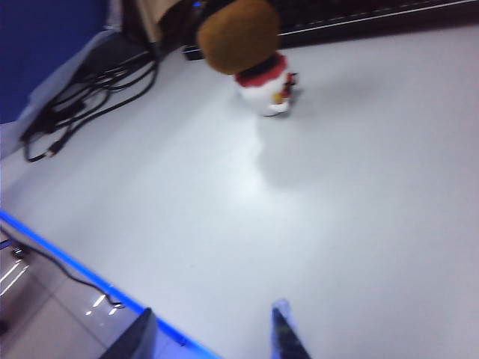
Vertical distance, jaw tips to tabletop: 4.3 inches
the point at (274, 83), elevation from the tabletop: 1.5 inches
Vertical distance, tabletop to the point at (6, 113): 1.4 inches
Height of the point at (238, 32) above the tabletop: 3.6 inches
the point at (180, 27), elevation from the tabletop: 0.8 inches
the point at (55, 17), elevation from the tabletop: 4.0 inches
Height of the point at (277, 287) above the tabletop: 0.0 inches
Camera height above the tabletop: 7.7 inches
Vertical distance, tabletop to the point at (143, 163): 0.0 inches
